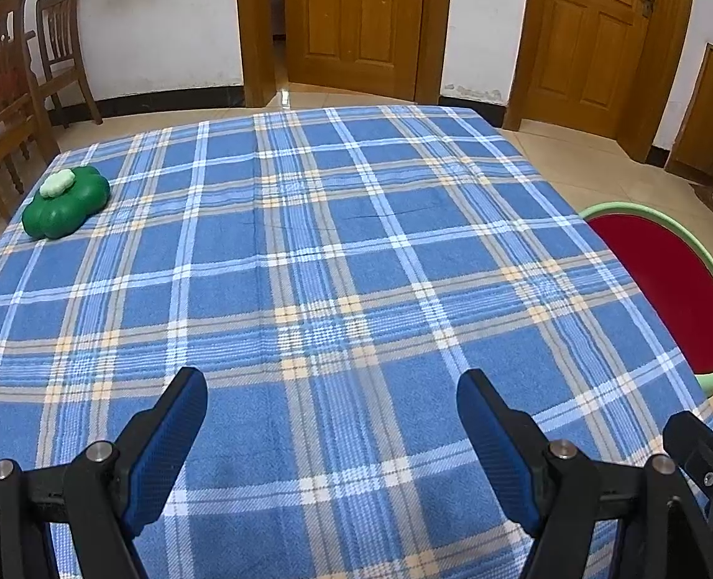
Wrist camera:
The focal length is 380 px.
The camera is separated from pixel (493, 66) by 1.496 meters.
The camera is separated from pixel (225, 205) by 0.289 meters.
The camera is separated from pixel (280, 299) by 0.228 meters.
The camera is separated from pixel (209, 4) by 1.339 meters.
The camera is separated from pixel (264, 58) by 1.656 meters.
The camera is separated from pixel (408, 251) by 0.260 meters.
